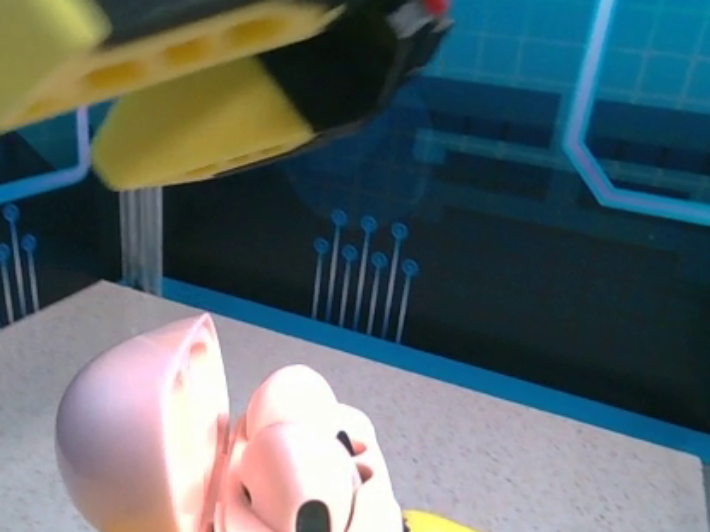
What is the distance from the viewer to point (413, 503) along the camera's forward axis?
20.59 inches

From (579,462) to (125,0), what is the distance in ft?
1.965

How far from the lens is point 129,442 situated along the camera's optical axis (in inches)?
2.45

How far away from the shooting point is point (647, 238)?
0.655m

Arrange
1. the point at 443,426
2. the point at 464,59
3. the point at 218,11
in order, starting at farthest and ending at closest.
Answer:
the point at 464,59 → the point at 443,426 → the point at 218,11

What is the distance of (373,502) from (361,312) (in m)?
0.731

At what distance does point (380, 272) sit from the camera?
77.4 cm

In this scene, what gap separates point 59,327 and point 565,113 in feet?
1.879

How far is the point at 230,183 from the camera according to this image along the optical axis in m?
0.818

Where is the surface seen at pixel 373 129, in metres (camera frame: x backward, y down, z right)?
(-0.729, -0.146, 0.019)

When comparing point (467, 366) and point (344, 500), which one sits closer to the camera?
point (344, 500)

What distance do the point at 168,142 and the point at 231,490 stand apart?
0.467ft

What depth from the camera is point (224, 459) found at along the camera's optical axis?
0.075 metres

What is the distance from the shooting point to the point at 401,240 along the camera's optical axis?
29.66 inches

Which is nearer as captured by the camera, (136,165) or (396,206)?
(136,165)

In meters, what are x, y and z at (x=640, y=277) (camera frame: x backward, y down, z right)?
(-0.667, 0.012, 0.276)

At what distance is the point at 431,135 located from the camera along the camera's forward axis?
70.5cm

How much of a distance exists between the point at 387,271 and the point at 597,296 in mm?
224

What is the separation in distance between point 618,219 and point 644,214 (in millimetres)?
22

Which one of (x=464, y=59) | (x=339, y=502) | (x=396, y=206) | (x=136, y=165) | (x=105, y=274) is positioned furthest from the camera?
(x=105, y=274)

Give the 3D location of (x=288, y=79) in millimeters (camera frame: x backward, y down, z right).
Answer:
(-195, -54, -19)

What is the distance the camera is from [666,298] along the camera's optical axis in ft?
2.177
